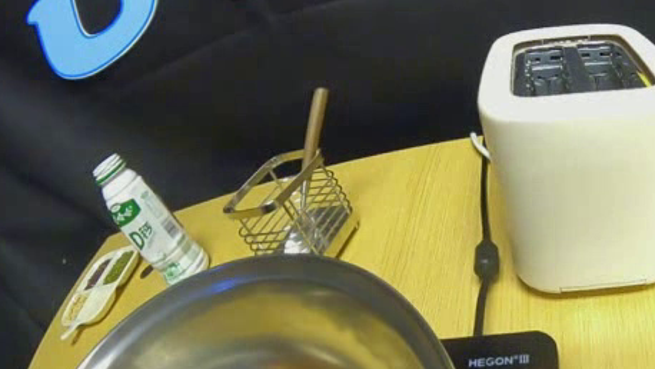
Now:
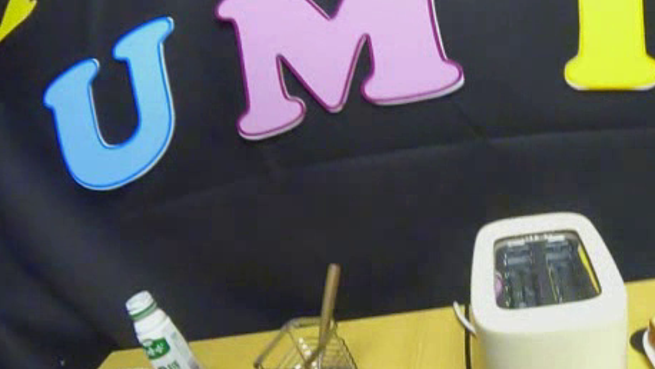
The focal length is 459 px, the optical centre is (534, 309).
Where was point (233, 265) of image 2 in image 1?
[227, 126]
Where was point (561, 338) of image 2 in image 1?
[599, 146]
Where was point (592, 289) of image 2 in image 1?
[642, 84]
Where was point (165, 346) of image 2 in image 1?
[134, 209]
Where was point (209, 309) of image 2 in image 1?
[204, 178]
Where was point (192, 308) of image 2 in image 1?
[187, 180]
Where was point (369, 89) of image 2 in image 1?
out of view
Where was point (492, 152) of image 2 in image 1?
out of view
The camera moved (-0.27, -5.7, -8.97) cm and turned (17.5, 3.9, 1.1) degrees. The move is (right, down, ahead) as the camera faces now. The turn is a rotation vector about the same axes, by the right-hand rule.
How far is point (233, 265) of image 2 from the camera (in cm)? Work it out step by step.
Same point in image 1: (227, 126)
Lens distortion: too large to triangulate
Depth ≈ 68.3 cm
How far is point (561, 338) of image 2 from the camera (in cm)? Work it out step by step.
Same point in image 1: (599, 146)
Lens distortion: too large to triangulate
Depth ≈ 33.5 cm
